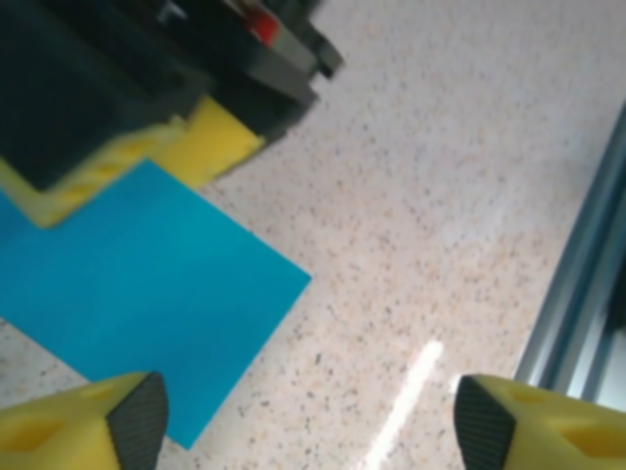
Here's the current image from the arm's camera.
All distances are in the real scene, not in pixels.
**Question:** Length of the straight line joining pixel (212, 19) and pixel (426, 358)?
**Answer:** 0.193 metres

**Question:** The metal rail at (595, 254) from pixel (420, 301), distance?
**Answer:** 0.139 metres

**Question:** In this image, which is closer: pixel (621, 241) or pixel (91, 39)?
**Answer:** Pixel (91, 39)

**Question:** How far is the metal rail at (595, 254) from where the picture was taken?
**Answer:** 0.283 metres

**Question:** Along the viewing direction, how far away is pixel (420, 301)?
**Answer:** 0.239 metres

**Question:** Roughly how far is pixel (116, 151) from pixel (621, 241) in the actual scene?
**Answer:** 0.325 metres

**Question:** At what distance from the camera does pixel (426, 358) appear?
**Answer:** 0.227 metres

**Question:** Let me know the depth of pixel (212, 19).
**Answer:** 0.105 metres

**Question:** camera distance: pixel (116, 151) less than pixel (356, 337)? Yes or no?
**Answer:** Yes

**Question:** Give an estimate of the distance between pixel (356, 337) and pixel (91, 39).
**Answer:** 0.178 metres

